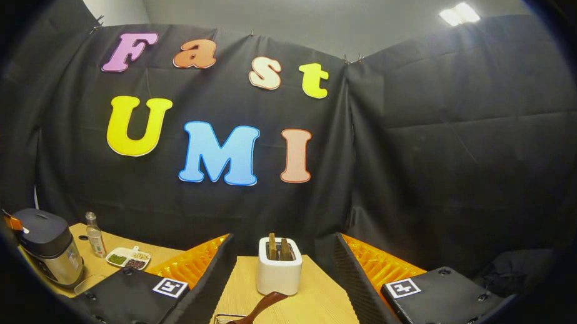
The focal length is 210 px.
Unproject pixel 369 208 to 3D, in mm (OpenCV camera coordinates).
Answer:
(418, 281, 971)

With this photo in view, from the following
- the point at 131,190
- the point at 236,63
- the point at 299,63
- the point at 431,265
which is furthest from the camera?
the point at 299,63

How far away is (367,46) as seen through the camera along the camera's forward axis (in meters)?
1.50

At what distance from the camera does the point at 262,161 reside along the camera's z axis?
3.307 ft

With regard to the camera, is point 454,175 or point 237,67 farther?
point 237,67

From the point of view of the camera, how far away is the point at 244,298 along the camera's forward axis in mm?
459

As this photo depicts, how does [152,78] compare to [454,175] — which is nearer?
[454,175]

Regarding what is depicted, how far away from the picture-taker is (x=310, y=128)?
3.680 feet

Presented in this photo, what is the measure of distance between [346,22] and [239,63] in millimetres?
1304

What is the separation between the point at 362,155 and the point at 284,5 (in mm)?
1618

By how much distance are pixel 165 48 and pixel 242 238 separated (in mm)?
1239

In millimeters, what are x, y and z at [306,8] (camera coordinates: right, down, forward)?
(167, -1608, 1342)

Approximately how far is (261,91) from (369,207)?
909 mm

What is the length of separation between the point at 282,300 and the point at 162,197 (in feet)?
2.33

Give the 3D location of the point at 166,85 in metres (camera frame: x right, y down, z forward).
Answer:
(-0.614, -0.429, 0.810)

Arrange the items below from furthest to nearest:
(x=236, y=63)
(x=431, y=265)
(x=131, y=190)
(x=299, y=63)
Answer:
(x=299, y=63) > (x=236, y=63) > (x=131, y=190) > (x=431, y=265)

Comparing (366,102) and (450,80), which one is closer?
(450,80)

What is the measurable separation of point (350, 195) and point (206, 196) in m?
0.76

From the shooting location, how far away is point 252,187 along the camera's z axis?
0.99 meters

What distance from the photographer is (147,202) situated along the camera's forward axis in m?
0.76

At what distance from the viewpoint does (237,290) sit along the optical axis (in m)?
0.50

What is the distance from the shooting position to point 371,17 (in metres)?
1.35

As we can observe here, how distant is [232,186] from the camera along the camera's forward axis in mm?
939
